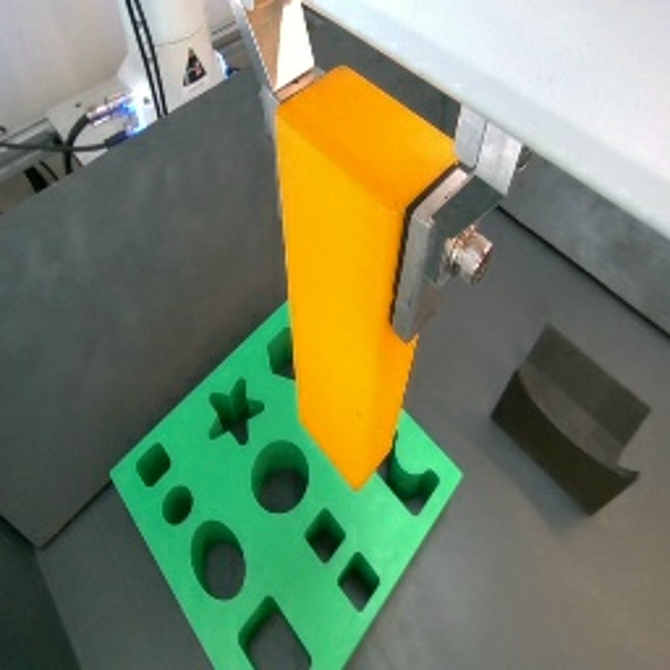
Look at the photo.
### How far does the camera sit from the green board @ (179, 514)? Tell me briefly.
38.9 centimetres, roughly.

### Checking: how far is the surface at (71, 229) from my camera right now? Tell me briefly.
Around 38.4 centimetres.

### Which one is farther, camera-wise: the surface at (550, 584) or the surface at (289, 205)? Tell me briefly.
That would be the surface at (550, 584).

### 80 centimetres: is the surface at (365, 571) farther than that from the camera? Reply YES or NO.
NO

